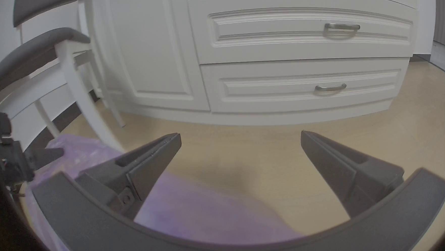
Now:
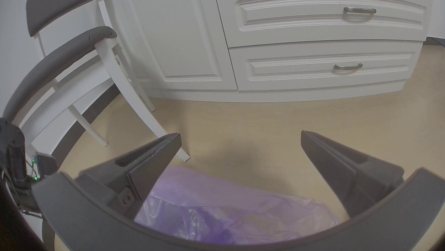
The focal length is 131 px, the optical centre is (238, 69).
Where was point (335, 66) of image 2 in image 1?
[316, 87]
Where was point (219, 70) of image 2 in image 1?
[190, 88]
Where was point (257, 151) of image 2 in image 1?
[229, 180]
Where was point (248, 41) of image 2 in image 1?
[221, 58]
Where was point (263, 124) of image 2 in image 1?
[237, 150]
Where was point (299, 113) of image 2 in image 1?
[277, 138]
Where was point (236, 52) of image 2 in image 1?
[209, 70]
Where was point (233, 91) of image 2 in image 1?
[206, 112]
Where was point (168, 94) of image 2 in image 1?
[139, 110]
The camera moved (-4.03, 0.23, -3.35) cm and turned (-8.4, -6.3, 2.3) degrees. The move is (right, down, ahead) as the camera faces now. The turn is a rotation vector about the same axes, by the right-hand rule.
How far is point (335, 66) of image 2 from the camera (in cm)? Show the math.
Same point in image 1: (316, 87)
Lens distortion: too large to triangulate
Depth ≈ 36.8 cm
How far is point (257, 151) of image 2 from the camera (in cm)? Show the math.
Same point in image 1: (229, 180)
Lens distortion: too large to triangulate
Depth ≈ 36.7 cm
